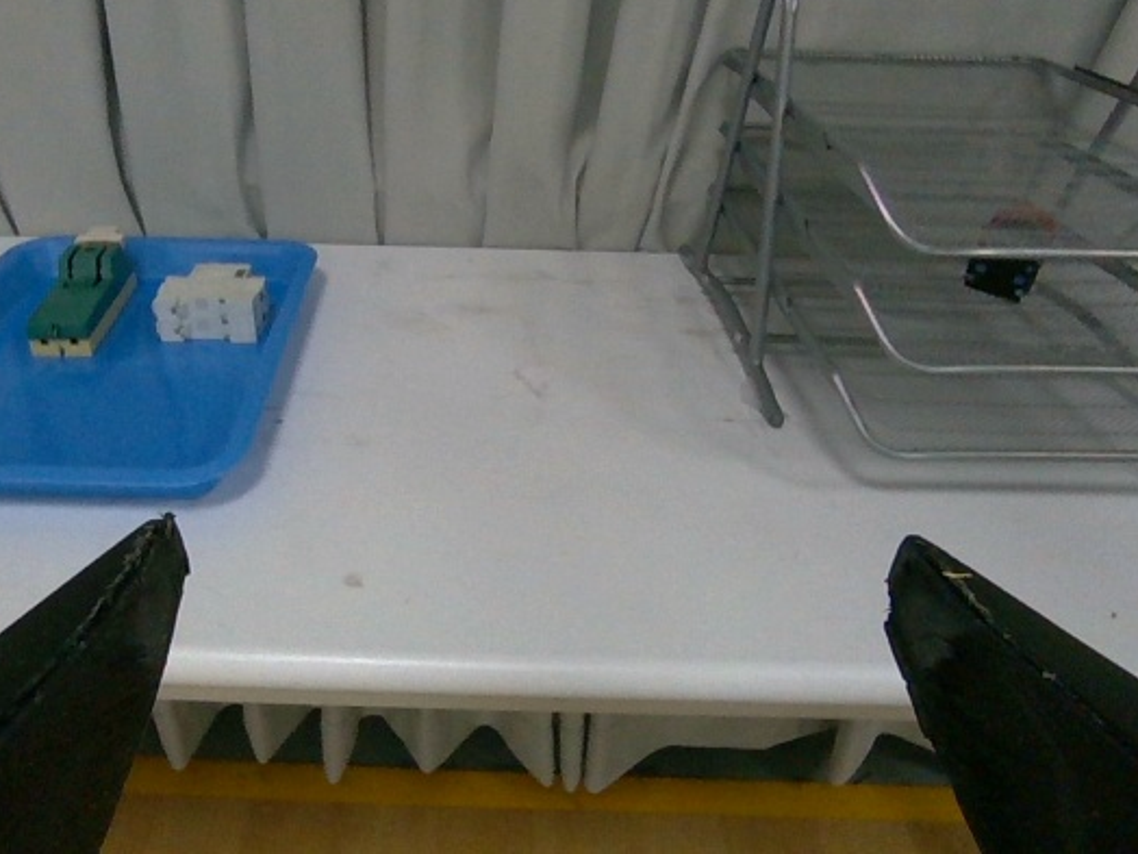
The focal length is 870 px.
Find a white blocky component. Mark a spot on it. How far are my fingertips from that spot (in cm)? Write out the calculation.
Where the fingertips would meet: at (520, 528), depth ≈ 10.2 cm
White blocky component: at (216, 300), depth ≈ 63.6 cm
Forward = object depth - fingertip depth = 63.6 - 10.2 = 53.4 cm
Right of the fingertips ≈ -17.6 cm
Down from the fingertips ≈ -5.4 cm
Distance = sqrt(forward^2 + right^2 + down^2) = sqrt(53.4^2 + (-17.6)^2 + (-5.4)^2) = 56.5 cm
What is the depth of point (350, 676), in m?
0.402
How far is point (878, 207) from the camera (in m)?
0.448
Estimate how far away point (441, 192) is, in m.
0.778
